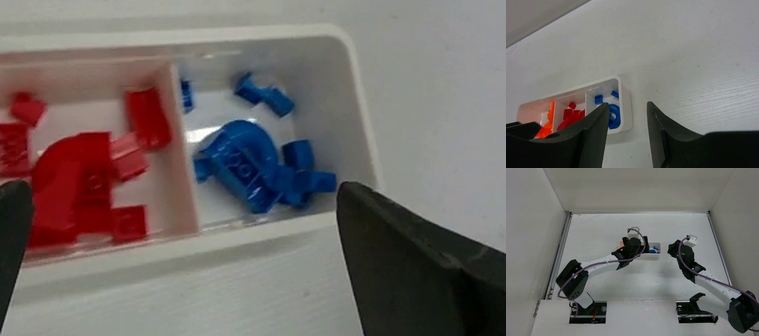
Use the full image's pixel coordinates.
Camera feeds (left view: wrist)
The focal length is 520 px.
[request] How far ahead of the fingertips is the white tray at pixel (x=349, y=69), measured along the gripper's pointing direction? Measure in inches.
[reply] approx. 4 inches
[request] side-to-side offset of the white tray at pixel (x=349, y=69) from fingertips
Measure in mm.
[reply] right by 76 millimetres
